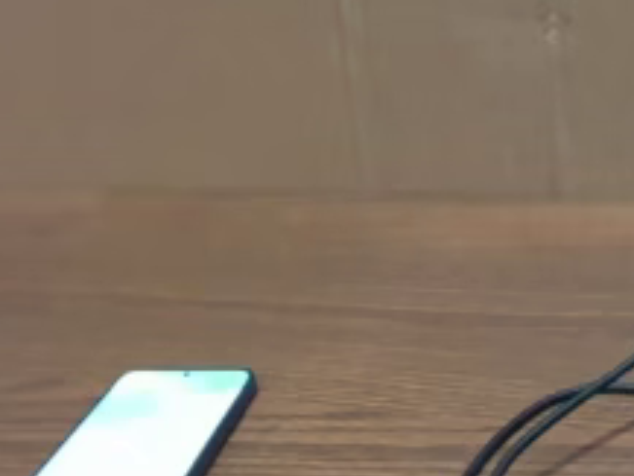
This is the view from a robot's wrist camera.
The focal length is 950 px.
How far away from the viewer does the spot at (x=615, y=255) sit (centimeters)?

54.5 centimeters

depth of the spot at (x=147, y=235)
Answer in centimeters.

70.8 centimeters

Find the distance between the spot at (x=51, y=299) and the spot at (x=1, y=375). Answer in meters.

0.087 meters

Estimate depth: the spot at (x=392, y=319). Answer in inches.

20.7 inches

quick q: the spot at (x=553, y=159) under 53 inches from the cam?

yes

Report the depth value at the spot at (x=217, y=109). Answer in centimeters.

73.7 centimeters

